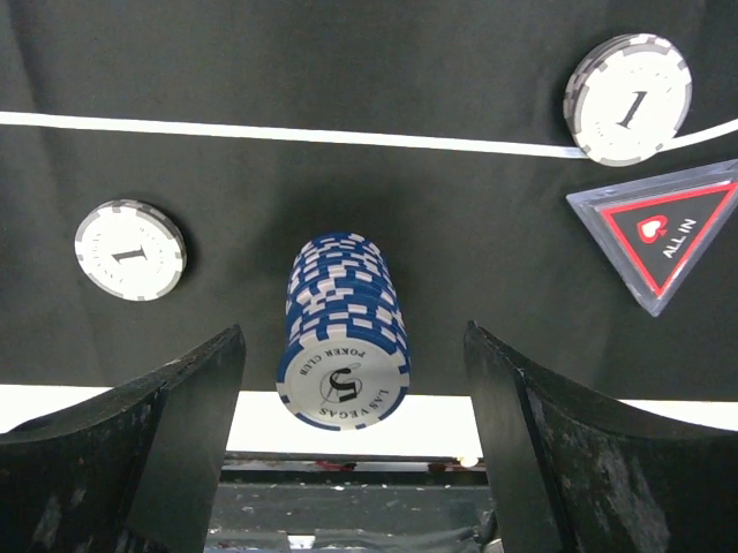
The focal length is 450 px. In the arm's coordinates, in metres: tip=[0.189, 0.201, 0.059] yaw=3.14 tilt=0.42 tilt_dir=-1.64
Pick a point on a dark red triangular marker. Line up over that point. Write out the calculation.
Dark red triangular marker: pixel (654, 225)
Going straight down, the gripper lands at: (353, 338)
Error right in the picture ≈ 0.121 m
Error up in the picture ≈ 0.023 m
Picture right, in the arm's axes = (cos(yaw), sin(yaw)) = (cos(3.14), sin(3.14)) = (-1.000, 0.002)
Picture up, in the arm's axes = (-sin(yaw), cos(yaw)) = (-0.002, -1.000)
Move = error right × picture right + error up × picture up = 0.121 × (-1.000, 0.002) + 0.023 × (-0.002, -1.000) = (-0.121, -0.023) m
Goal = tip + move = (0.189, 0.201) + (-0.121, -0.023) = (0.068, 0.178) m
Length of the move = √((-0.121)² + (-0.023)²) = 0.123 m
Lined up to begin with (within 0.02 m)? 0.123 ≥ 0.02, so no
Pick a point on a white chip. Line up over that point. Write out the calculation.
White chip: pixel (129, 248)
Going straight down, the gripper lands at: (353, 338)
Error right in the picture ≈ -0.085 m
Error up in the picture ≈ 0.019 m
Picture right, in the arm's axes = (cos(yaw), sin(yaw)) = (cos(3.14), sin(3.14)) = (-1.000, 0.002)
Picture up, in the arm's axes = (-sin(yaw), cos(yaw)) = (-0.002, -1.000)
Move = error right × picture right + error up × picture up = -0.085 × (-1.000, 0.002) + 0.019 × (-0.002, -1.000) = (0.085, -0.019) m
Goal = tip + move = (0.189, 0.201) + (0.085, -0.019) = (0.274, 0.182) m
Length of the move = √(0.085² + (-0.019)²) = 0.087 m
Lined up to begin with (within 0.02 m)? 0.087 ≥ 0.02, so no
